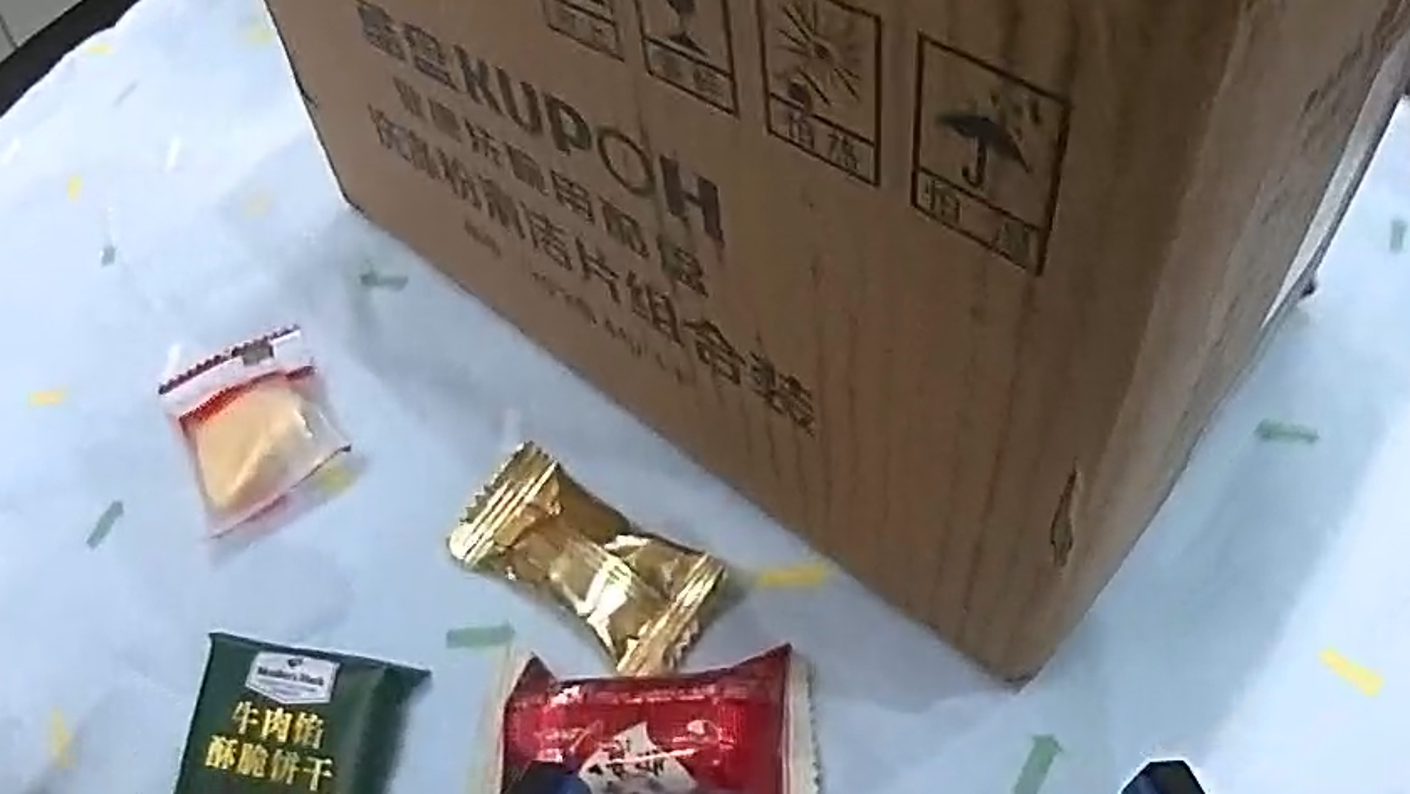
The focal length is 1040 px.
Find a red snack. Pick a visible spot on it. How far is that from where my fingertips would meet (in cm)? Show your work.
Where the fingertips would meet: at (866, 783), depth ≈ 12.9 cm
Red snack: at (705, 734), depth ≈ 17.7 cm
Forward = object depth - fingertip depth = 17.7 - 12.9 = 4.8 cm
Right of the fingertips ≈ -2.8 cm
Down from the fingertips ≈ 0.5 cm
Total distance = √(forward² + right² + down²) = √(4.8² + (-2.8)² + 0.5²) = 5.6 cm
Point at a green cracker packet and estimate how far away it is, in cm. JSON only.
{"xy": [296, 734], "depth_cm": 18.0}
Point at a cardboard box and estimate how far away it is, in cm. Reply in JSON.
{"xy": [883, 29], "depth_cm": 9.6}
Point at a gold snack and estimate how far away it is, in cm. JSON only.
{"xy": [537, 529], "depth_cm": 20.9}
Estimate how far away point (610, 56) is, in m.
0.130
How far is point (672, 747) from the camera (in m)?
0.174
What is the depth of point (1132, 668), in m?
0.201
